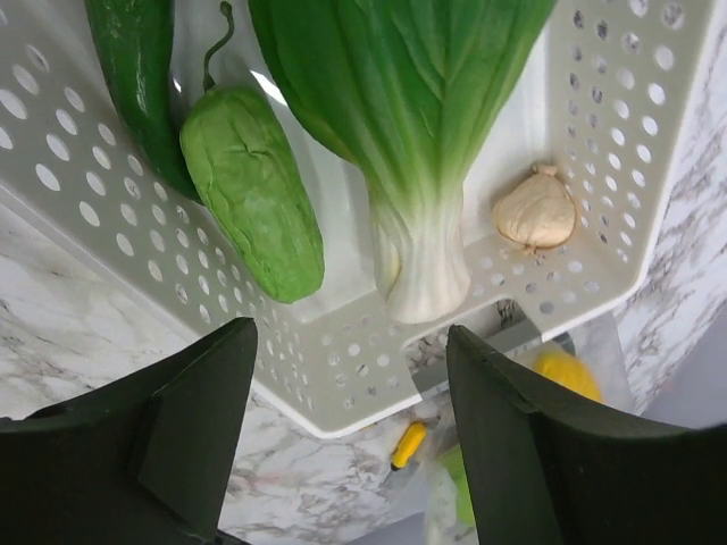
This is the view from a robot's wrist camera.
(1) Can you estimate how wide the beige garlic bulb actually is, in m? Answer in a sentence.
Solution: The beige garlic bulb is roughly 0.045 metres across.
(2) ok so the dark green vegetable and the beige garlic bulb, which one is further away from the camera in this shot
Answer in a sentence.
Solution: Between the dark green vegetable and the beige garlic bulb, the more distant from the lens is the beige garlic bulb.
(3) Which of the bok choy and the white basket is the camera farther from? Answer in a sentence.
Solution: Between the bok choy and the white basket, the one lying at greater depth is the white basket.
(4) Estimate the distance between the camera and the wrinkled green gourd. (in m) Answer in a sentence.
Solution: From the viewpoint of this photo, the wrinkled green gourd is 0.174 metres away.
